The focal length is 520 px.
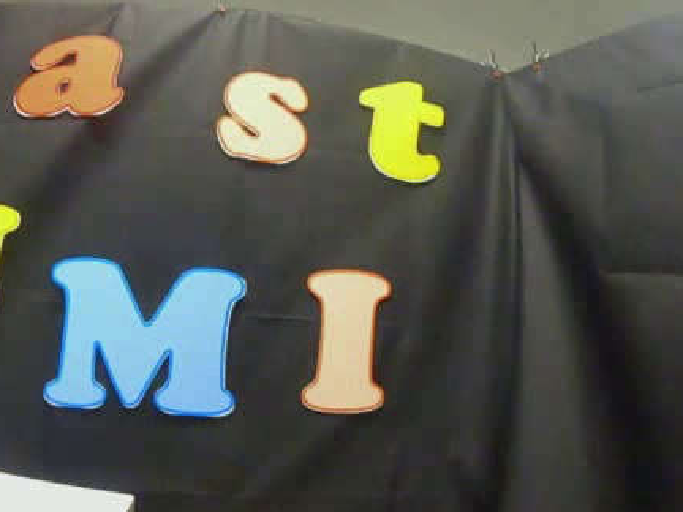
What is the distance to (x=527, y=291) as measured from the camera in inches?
38.22

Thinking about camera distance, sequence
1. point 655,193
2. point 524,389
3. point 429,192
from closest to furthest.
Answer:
point 655,193, point 524,389, point 429,192

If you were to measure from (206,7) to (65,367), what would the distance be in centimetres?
92.3

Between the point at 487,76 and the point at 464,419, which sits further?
the point at 487,76

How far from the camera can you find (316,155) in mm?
1017

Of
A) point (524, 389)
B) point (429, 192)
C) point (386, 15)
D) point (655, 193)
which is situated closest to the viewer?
point (655, 193)

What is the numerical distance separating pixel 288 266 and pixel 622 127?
711 millimetres

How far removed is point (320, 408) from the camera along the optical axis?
915 mm

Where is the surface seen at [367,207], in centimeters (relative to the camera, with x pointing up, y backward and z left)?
(11.2, -102.9, -5.5)

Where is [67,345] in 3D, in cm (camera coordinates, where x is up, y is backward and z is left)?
(-16.7, -78.2, 47.8)

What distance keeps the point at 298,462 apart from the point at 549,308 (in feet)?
1.915

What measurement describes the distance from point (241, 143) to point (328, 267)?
12.81 inches

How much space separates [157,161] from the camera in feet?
2.954

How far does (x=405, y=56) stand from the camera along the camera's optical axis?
1150 millimetres

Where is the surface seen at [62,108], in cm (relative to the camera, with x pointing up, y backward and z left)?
(35.2, -84.7, 51.8)

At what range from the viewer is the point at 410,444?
95.6 cm

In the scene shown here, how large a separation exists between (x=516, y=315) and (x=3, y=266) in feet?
3.259

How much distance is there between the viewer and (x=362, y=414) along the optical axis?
939mm

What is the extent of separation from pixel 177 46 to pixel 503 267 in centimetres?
86.1

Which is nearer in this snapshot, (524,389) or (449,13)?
(524,389)

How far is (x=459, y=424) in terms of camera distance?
3.241 feet

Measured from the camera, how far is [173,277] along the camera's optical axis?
0.869 m

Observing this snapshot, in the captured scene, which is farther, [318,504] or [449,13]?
[449,13]
